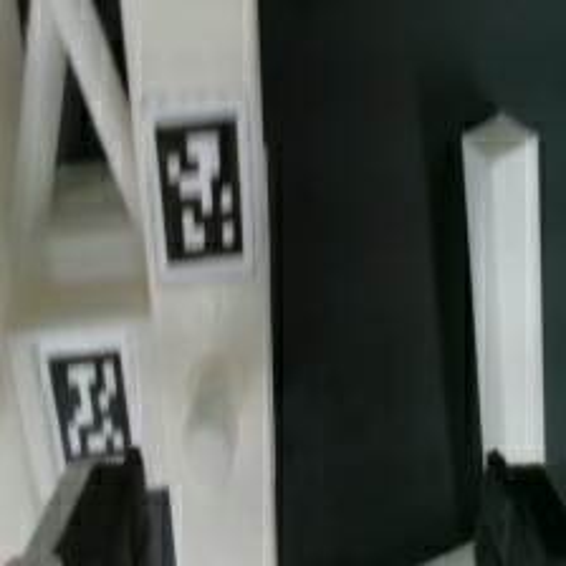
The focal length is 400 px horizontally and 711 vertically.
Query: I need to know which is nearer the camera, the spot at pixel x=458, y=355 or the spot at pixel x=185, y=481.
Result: spot at pixel x=185, y=481
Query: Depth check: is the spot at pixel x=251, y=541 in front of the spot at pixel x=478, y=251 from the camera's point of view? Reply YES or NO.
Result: YES
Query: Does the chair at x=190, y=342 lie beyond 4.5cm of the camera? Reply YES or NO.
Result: YES
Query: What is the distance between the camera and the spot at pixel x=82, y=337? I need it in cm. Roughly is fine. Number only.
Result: 11
